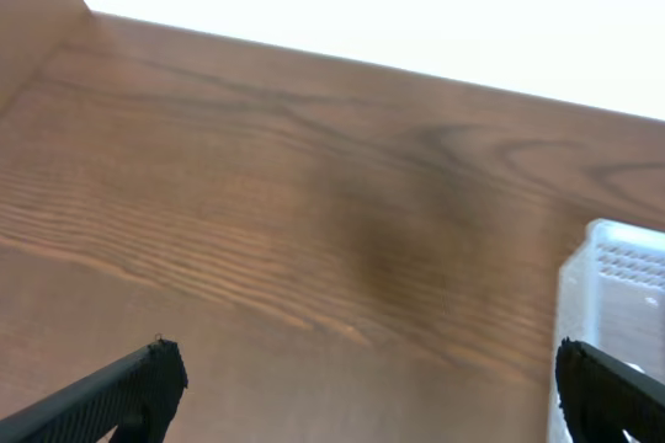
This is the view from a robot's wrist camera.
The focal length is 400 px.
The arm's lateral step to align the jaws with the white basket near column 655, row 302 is 0.288 m to the right.
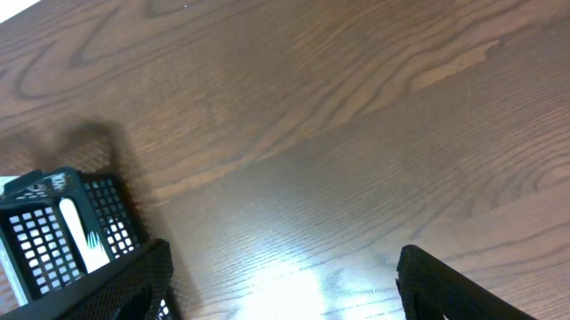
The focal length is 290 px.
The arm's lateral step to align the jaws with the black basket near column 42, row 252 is 0.328 m to the left.
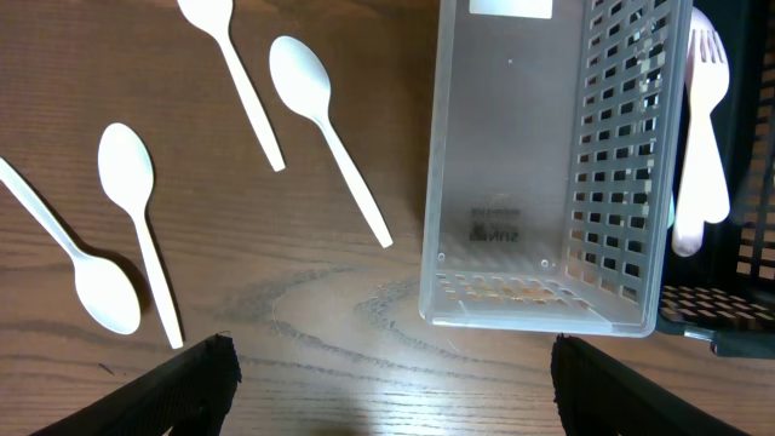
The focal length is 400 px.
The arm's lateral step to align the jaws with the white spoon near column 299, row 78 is 0.065 m to the left.
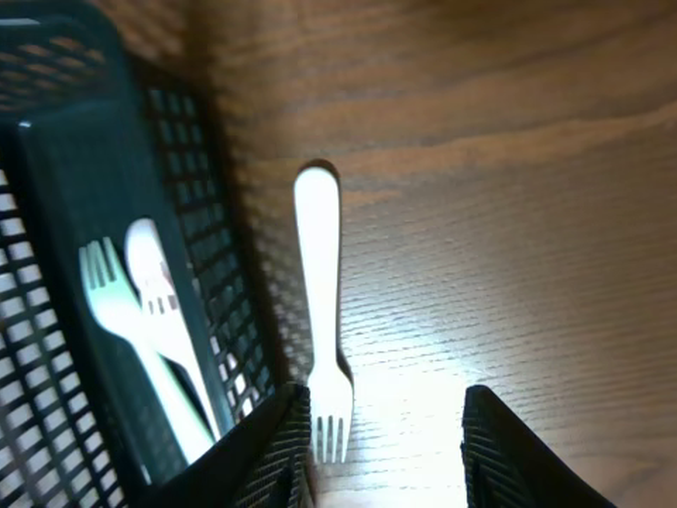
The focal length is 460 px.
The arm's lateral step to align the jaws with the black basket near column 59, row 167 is 0.167 m to the left.
